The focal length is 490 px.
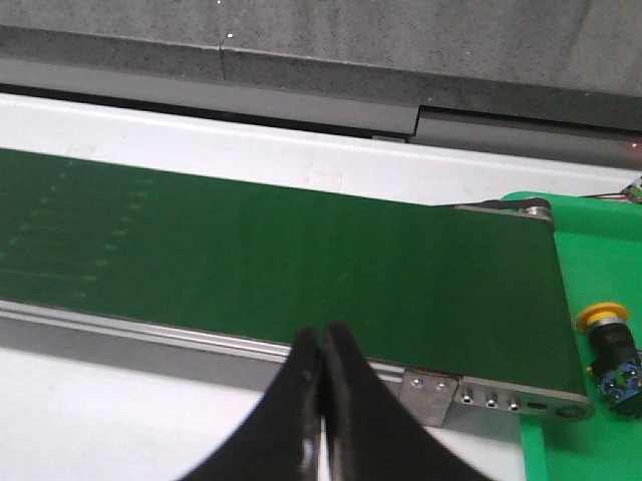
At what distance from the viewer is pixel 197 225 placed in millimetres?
386

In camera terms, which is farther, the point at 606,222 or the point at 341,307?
the point at 606,222

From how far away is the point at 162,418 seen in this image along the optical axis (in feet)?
1.17

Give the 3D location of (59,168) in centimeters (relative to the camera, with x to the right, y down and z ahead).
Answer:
(-22.8, -5.3, 42.6)

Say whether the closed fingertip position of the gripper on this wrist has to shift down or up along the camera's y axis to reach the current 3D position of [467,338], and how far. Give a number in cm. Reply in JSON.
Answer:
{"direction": "down", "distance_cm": 3.9}

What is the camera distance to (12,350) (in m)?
0.39

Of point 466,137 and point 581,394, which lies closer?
point 581,394

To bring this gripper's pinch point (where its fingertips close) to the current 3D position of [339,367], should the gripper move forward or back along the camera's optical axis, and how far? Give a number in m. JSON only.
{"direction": "back", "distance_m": 0.026}

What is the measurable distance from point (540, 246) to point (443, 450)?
0.34 meters

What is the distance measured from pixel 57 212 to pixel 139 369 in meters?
0.14

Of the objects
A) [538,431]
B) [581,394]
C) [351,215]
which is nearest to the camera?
[581,394]

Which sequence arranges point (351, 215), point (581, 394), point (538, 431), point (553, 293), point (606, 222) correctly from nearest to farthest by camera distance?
point (581, 394) < point (538, 431) < point (553, 293) < point (351, 215) < point (606, 222)

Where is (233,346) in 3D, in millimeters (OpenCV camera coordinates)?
(-61, 78, 330)

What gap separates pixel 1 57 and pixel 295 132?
354mm

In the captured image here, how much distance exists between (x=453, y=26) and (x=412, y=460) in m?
0.58

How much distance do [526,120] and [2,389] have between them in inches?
21.59

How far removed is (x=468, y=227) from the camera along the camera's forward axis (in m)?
0.39

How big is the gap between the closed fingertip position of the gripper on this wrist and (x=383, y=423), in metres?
0.04

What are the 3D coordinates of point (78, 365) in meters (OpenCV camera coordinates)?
(-0.190, 0.104, 0.382)

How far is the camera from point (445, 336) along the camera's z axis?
32.2cm

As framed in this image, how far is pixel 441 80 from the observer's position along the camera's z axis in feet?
1.63

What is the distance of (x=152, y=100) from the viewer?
1.955 feet

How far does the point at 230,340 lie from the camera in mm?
324

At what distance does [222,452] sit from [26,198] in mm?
409

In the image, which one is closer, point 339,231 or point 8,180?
point 339,231

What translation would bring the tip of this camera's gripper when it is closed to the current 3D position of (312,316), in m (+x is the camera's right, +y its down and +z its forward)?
(-0.009, 0.027, 0.215)

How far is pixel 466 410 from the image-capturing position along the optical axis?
0.36m
